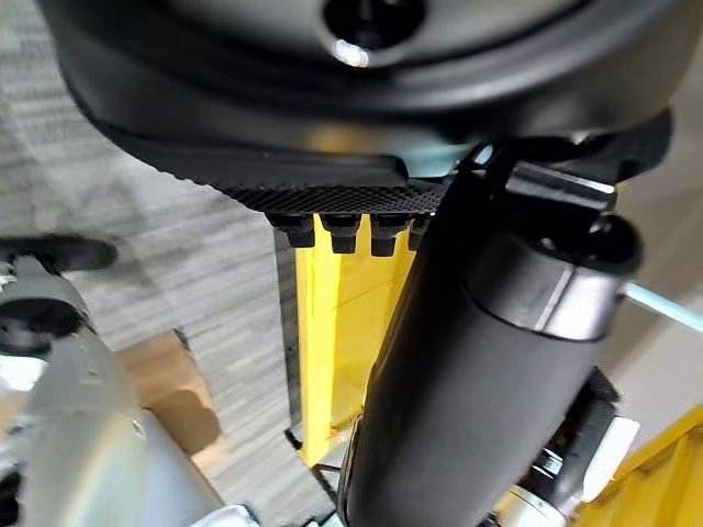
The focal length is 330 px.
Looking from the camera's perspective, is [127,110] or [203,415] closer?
[127,110]

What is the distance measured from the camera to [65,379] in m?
0.297

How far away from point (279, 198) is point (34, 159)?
658 mm

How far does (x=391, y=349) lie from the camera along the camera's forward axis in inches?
2.72

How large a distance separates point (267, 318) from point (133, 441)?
700 millimetres

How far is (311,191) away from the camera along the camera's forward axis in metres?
0.085

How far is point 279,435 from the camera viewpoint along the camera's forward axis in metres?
1.352

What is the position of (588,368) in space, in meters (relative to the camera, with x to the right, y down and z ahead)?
(0.037, 0.015, 0.057)

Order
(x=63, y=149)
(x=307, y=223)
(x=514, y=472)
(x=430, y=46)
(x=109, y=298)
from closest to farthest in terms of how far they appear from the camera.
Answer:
(x=430, y=46) < (x=514, y=472) < (x=307, y=223) < (x=63, y=149) < (x=109, y=298)

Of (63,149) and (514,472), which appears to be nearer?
(514,472)

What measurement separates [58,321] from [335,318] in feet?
2.081

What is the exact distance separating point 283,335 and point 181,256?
1.397 feet

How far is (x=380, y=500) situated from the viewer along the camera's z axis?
3.03 inches

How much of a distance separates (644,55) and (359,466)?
92mm

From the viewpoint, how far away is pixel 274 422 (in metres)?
1.278

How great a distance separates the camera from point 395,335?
6.8 centimetres

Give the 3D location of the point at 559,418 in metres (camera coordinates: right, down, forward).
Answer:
(0.035, 0.026, 0.062)

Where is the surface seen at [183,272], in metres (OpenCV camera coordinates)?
(-0.413, -0.018, 0.740)

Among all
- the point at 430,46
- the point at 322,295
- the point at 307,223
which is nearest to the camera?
the point at 430,46

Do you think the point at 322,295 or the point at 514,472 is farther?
the point at 322,295

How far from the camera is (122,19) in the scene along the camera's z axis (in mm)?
35

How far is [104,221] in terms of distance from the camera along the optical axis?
59.5 centimetres

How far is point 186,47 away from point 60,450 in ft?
1.071
